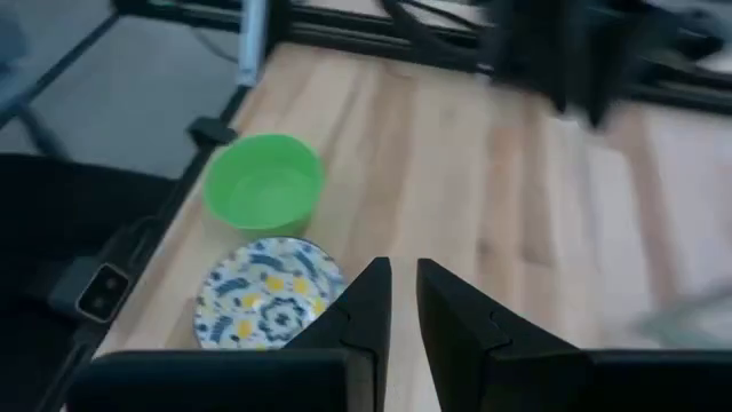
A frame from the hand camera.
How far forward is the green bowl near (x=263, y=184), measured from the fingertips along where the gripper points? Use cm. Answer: 31.2 centimeters.
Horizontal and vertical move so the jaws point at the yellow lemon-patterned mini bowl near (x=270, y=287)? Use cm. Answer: 10.2 centimeters left; 13.5 centimeters down.
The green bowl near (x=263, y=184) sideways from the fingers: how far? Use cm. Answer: 13.0 centimeters left.
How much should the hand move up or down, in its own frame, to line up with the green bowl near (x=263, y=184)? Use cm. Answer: 6.7 centimeters down.
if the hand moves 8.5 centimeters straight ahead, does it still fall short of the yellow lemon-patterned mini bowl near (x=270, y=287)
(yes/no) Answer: Yes.
